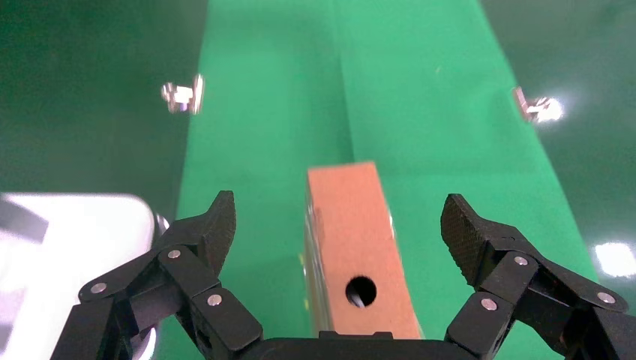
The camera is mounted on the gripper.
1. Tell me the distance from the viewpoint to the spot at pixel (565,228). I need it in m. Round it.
I'd say 0.48 metres.
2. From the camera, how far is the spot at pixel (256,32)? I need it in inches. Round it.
Maybe 25 inches.
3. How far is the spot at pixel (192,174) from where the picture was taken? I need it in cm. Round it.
Roughly 52 centimetres from the viewpoint.
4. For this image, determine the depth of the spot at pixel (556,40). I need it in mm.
Roughly 660 millimetres.
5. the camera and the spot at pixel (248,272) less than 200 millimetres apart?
No.
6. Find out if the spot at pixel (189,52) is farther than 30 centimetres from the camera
Yes.
